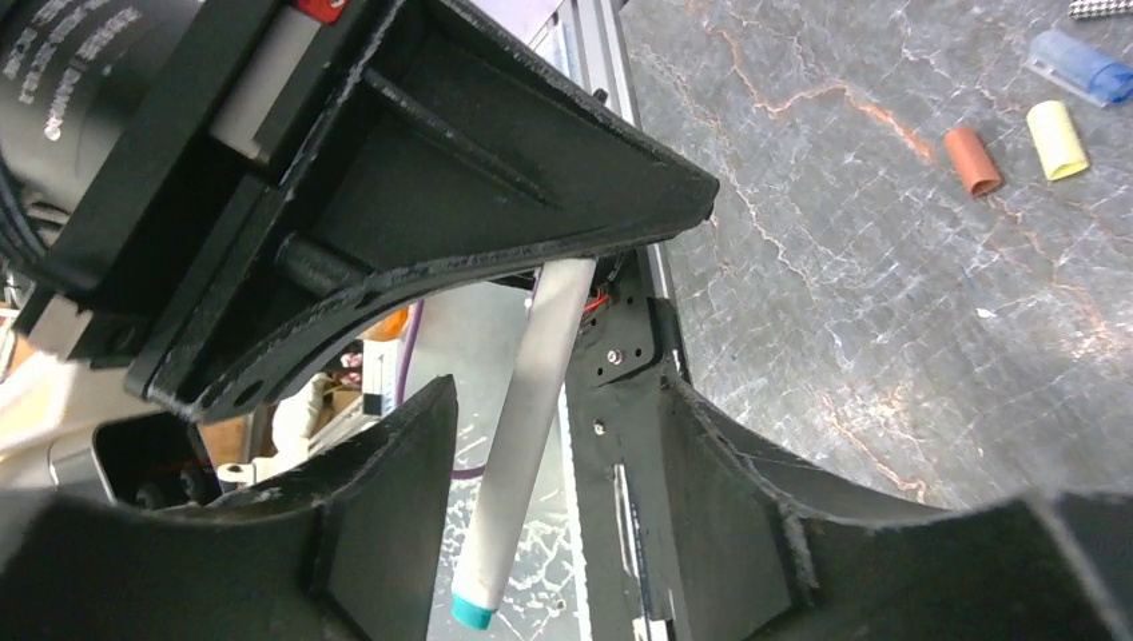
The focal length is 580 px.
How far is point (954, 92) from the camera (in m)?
0.271
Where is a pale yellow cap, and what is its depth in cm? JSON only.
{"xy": [1064, 160], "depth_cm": 22.6}
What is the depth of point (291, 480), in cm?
8.2
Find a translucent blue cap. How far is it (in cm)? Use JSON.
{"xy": [1096, 76], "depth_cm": 22.2}
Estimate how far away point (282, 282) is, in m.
0.121
